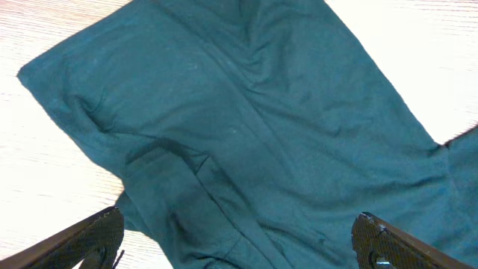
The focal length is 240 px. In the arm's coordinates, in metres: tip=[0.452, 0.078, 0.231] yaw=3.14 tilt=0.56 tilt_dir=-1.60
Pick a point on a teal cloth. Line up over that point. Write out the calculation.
Teal cloth: at (225, 98)
Going straight down, the gripper lands at: (235, 177)
Gap right in the image ≈ -0.016 m
Gap up in the image ≈ 0.109 m
Image right, in the arm's axes = (cos(yaw), sin(yaw)) = (cos(3.14), sin(3.14)) = (-1.000, 0.002)
Image up, in the arm's axes = (-sin(yaw), cos(yaw)) = (-0.002, -1.000)
Move = gap right × image right + gap up × image up = -0.016 × (-1.000, 0.002) + 0.109 × (-0.002, -1.000) = (0.016, -0.109) m
Target = tip + move = (0.452, 0.078) + (0.016, -0.109) = (0.468, -0.031) m
Distance to move = √(0.016² + (-0.109)²) = 0.110 m
Lined up to begin with (within 0.02 m)? 0.110 ≥ 0.02, so no
